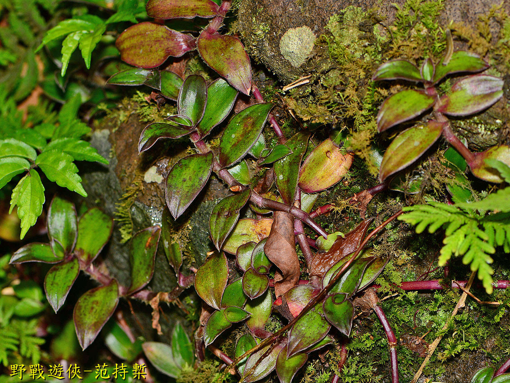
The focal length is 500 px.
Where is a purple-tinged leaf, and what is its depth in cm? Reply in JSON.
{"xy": [152, 44], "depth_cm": 20.6}
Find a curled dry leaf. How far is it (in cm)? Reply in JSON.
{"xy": [283, 252], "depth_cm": 17.6}
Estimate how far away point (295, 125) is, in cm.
19.9
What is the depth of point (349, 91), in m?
0.176
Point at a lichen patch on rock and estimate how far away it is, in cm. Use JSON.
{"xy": [297, 45], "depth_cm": 18.4}
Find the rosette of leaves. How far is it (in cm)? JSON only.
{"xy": [81, 257], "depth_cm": 22.3}
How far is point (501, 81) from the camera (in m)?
0.155
